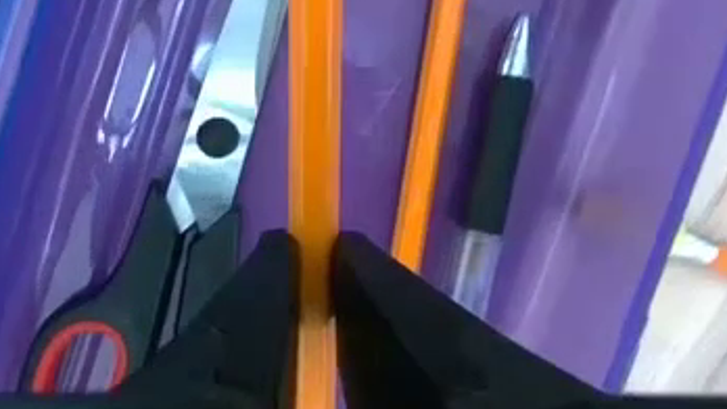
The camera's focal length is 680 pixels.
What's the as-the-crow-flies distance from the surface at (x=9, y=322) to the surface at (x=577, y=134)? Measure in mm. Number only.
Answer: 144
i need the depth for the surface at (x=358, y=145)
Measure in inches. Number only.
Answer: 7
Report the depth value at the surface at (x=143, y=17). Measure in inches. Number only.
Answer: 6
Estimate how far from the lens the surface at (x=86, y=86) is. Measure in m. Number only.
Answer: 0.15
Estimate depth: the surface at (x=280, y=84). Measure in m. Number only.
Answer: 0.16
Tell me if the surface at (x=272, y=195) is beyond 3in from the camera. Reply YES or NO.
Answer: YES
